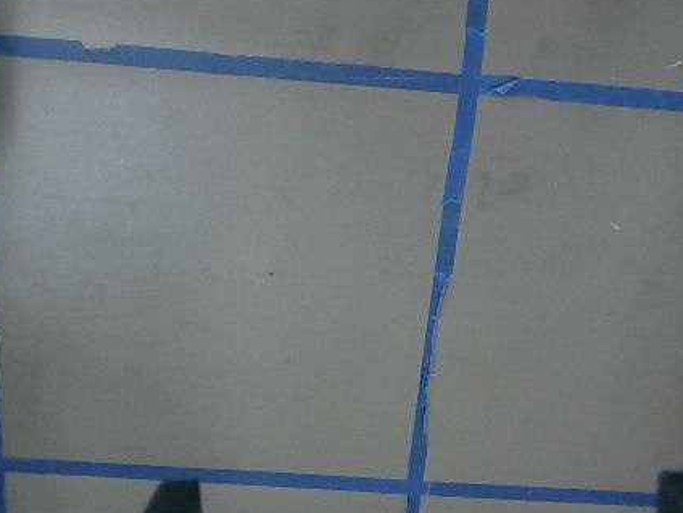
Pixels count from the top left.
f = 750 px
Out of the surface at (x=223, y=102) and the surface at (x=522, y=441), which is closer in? surface at (x=223, y=102)
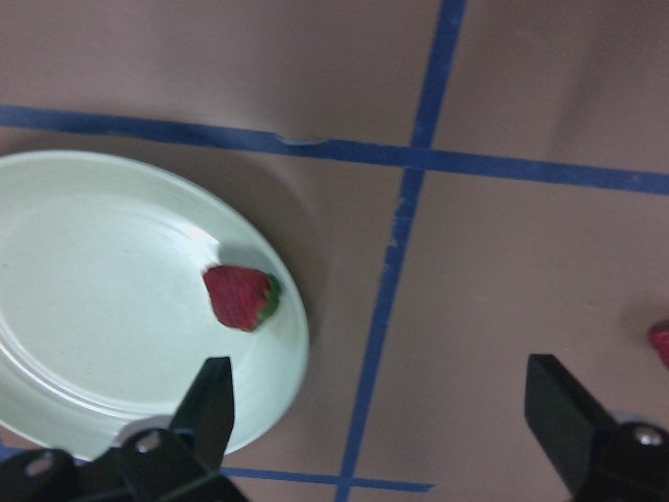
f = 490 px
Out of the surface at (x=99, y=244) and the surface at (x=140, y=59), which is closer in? surface at (x=140, y=59)
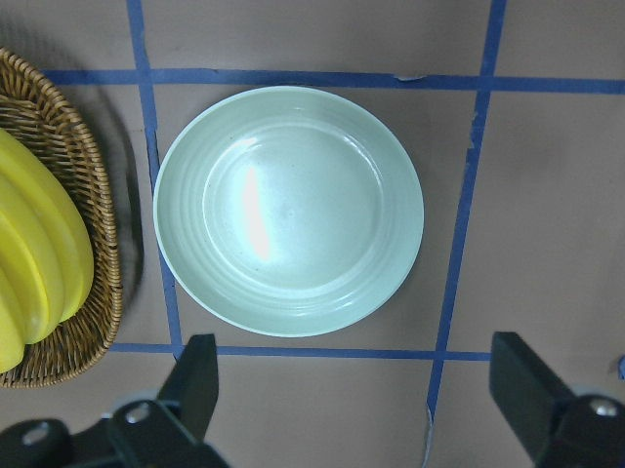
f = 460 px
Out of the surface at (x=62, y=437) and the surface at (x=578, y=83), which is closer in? surface at (x=62, y=437)
